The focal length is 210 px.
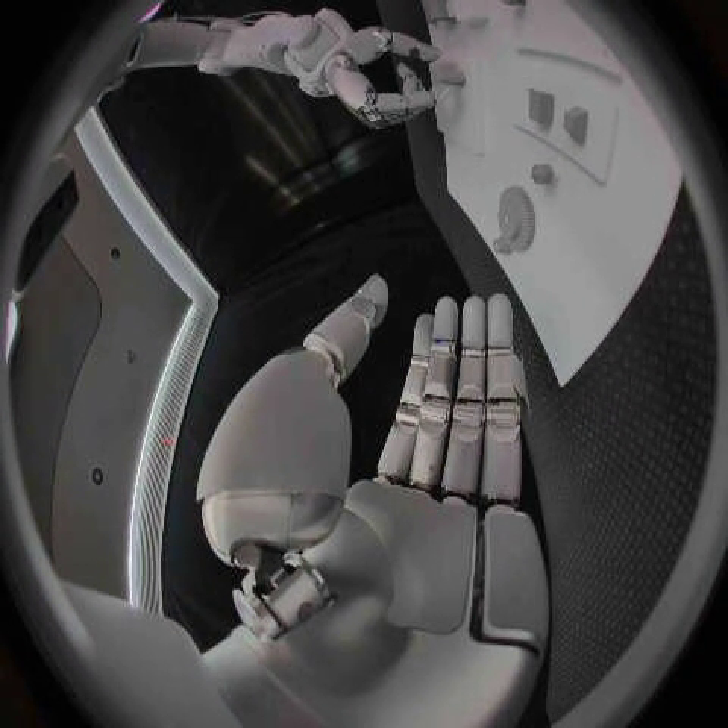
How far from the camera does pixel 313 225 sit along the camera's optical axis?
66.30 inches

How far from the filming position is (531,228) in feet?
0.50

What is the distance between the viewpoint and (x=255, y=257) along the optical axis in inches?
72.49

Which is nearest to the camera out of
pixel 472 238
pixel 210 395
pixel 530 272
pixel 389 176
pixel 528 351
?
pixel 530 272

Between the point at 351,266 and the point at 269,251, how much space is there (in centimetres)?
91.3

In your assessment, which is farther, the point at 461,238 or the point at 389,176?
the point at 389,176

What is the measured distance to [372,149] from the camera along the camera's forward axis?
1.13 metres

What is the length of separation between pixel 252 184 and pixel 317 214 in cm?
59.6

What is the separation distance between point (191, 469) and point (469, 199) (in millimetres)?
2509

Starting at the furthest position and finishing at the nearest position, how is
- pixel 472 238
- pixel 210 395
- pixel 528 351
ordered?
pixel 210 395
pixel 472 238
pixel 528 351

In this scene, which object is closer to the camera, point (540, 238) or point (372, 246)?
point (540, 238)

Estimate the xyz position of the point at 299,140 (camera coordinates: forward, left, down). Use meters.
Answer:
(0.948, 0.412, -1.112)

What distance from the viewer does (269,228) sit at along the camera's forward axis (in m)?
1.58

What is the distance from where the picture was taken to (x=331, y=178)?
129.1 centimetres

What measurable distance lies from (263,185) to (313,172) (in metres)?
0.39

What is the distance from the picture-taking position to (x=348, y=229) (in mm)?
1781

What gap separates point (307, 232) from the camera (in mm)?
1756

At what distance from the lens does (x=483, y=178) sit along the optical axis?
220 mm

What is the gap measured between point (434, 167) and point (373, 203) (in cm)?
138.8

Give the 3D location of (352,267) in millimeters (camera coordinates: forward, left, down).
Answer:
(1606, 112, -634)

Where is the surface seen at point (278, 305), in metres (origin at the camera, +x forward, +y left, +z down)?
(1.776, 0.811, -0.440)

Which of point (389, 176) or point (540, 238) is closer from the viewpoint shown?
point (540, 238)

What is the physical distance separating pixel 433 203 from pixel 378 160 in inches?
41.16
